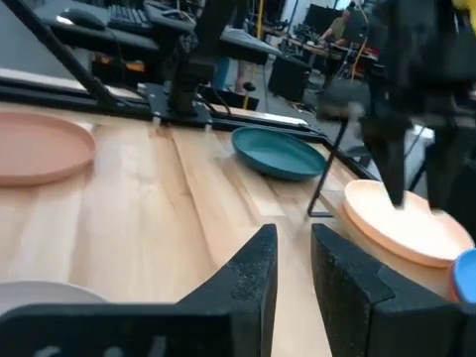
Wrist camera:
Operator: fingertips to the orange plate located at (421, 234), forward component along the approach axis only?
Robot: The approach-axis offset between the TCP and the orange plate located at (421, 234) is 29.9 cm.
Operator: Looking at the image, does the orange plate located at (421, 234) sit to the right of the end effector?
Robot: Yes.
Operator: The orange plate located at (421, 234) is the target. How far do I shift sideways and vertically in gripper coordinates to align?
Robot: In the end effector's frame, pointing the fingers straight at the orange plate located at (421, 234) calls for a shift of 20.5 cm to the right and 17.4 cm down.
